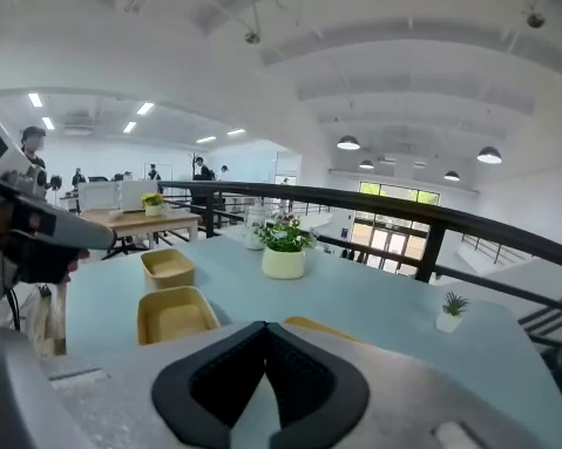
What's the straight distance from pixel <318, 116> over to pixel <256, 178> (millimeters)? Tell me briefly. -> As the crow flies, pixel <318, 116> to pixel <256, 178> is 2637 mm.
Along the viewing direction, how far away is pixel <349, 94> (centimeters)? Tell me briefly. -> Looking through the camera, pixel <349, 94> is about 350.3 cm away.
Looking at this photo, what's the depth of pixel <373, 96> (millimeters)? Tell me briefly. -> The z-distance from the camera to pixel <373, 96> is 3398 mm.
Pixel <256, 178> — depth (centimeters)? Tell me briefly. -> The camera sees pixel <256, 178> at a depth of 544.1 cm.
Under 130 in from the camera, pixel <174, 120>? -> No
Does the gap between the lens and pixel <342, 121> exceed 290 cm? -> Yes
